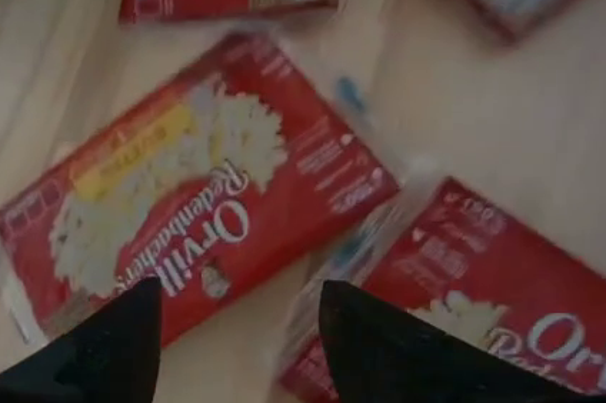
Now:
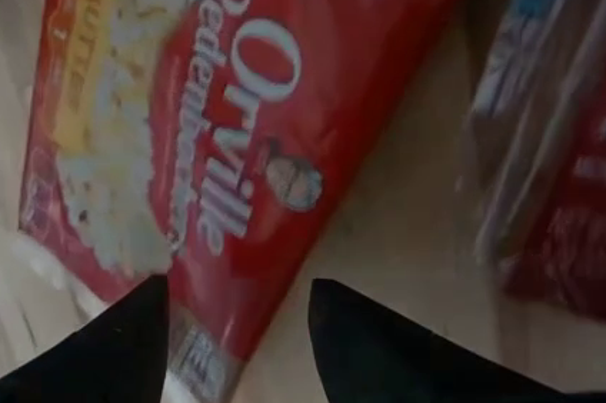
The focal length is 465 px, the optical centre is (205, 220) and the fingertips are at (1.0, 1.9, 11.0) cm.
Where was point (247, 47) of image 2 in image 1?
[225, 211]
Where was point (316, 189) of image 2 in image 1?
[223, 290]
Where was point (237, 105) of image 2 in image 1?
[206, 232]
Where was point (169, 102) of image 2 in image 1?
[169, 209]
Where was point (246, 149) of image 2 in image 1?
[198, 255]
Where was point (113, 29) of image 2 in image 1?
[158, 156]
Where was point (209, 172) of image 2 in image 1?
[171, 256]
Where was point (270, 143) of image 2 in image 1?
[213, 259]
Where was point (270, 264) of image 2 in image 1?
[178, 320]
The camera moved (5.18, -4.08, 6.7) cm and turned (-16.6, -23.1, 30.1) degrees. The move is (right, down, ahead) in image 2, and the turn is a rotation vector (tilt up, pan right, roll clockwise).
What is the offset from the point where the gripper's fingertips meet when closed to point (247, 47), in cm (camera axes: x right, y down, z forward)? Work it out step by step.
Match in image 1: (225, 211)
Lens distortion: small
Corrected for the turn = (225, 211) rotated by (16.6, 23.1, -30.1) degrees = (378, 3)
Disparity in x = 378 - 247 = 131 px
Pixels from centre = 378 - 205 = 173 px
Depth = (focal length * move right - pixels from centre * move ahead) / disparity = (465 * 5.18 - 173 * 6.7) / 131 = (2408.7 - 1159.1) / 131 = 1249.6 / 131 = 9.5 cm
Right of the camera = (x - centre x) * depth / focal length = (247 - 205) * 9.5 / 465 = 0.9 cm
Down from the camera = (y - centre y) * depth / focal length = (47 - 220) * 9.5 / 465 = -3.5 cm
From the fingertips = (right, down, depth) - fingertips = (0.9, -3.5, 9.5) - (1.0, 1.9, 11.0) = (-0.1, -5.4, -1.5) cm
Would the fingertips close on that exact spot? no
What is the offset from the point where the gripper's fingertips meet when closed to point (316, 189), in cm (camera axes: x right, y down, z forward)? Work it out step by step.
Match in image 1: (223, 290)
Lens distortion: small
Corrected for the turn = (223, 290) rotated by (16.6, 23.1, -30.1) degrees = (418, 85)
Disparity in y = 85 - 189 = -104 px
Pixels from centre = 85 - 220 = -135 px
Depth = (focal length * move down - pixels from centre * move ahead) / disparity = (465 * (-4.08) - (-135) * 6.7) / (-104) = (-1897.2 - (-904.5)) / (-104) = -992.7 / (-104) = 9.5 cm
Right of the camera = (x - centre x) * depth / focal length = (316 - 205) * 9.5 / 465 = 2.3 cm
Down from the camera = (y - centre y) * depth / focal length = (189 - 220) * 9.5 / 465 = -0.6 cm
From the fingertips = (right, down, depth) - fingertips = (2.3, -0.6, 9.5) - (1.0, 1.9, 11.0) = (1.3, -2.5, -1.5) cm
Would the fingertips close on that exact spot? no
